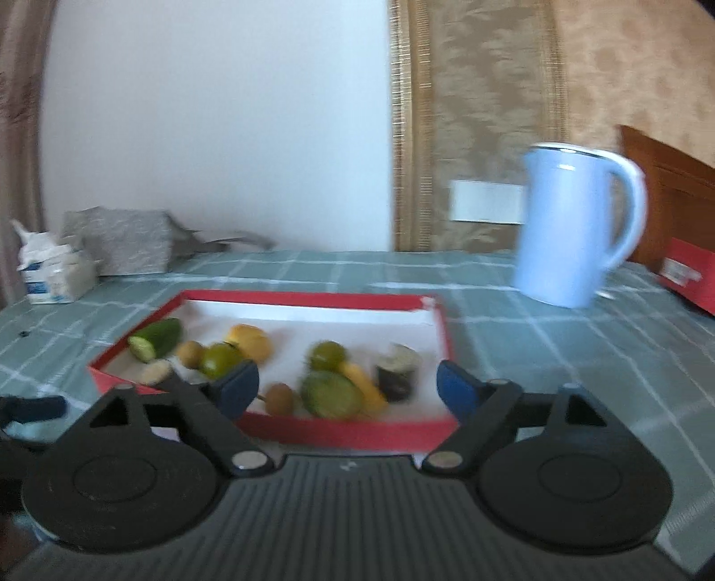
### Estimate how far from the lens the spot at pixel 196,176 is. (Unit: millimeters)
about 790 mm

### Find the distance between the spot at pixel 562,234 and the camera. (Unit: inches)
about 15.9 in

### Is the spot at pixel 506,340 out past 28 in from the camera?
no

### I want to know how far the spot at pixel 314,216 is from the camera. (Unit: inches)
about 31.9 in

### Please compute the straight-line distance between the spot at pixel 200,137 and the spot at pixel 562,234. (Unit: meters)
about 0.836 m

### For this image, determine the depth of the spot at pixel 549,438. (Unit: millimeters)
about 56 mm

